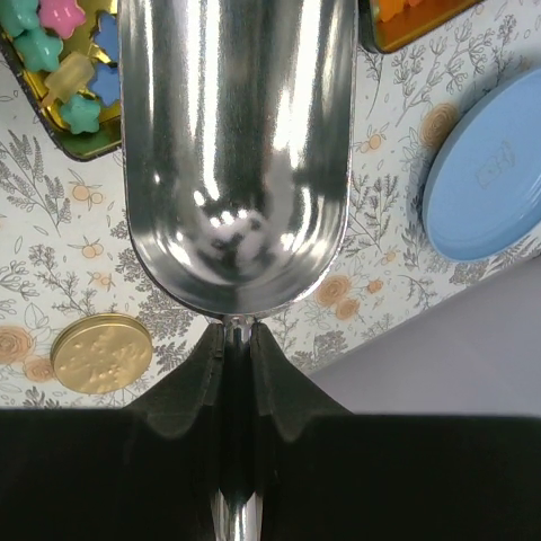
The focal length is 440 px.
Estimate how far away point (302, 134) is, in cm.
12.0
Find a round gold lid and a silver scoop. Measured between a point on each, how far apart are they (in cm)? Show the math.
Round gold lid: at (102, 352), depth ≈ 37.2 cm
Silver scoop: at (237, 87), depth ≈ 11.5 cm
Offset across the image ≈ 16.3 cm
Depth offset = 37.2 − 11.5 = 25.7 cm
Distance = √(offset across the image² + depth offset²) = √(16.3² + 25.7²) = 30.4 cm
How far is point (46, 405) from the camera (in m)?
0.40
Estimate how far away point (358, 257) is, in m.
0.44
